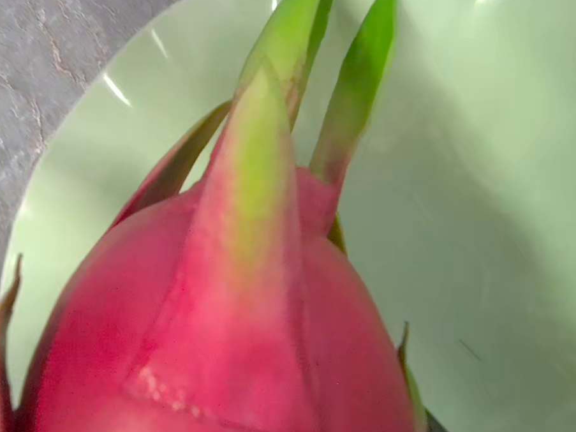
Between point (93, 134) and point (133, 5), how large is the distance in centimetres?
11.4

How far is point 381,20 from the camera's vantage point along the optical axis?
15.4 centimetres

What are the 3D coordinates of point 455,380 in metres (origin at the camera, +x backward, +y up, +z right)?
(-0.160, -0.051, 0.054)

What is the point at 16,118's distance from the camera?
0.763ft

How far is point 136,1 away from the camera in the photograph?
23.0 centimetres

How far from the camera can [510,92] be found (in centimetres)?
15.7

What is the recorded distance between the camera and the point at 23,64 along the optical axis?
9.39 inches

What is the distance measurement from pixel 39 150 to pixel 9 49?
7.6 centimetres

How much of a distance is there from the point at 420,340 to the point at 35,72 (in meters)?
0.24

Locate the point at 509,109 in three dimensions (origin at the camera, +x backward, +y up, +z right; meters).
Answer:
(-0.158, 0.034, 0.072)

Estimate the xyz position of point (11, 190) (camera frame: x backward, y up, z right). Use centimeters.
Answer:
(-22.4, 1.4, -16.0)

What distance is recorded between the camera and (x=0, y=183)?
22.7 centimetres

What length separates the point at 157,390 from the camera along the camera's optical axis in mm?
63

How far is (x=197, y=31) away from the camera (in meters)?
0.16

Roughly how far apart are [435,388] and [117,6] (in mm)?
236

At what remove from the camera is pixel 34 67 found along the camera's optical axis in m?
0.24
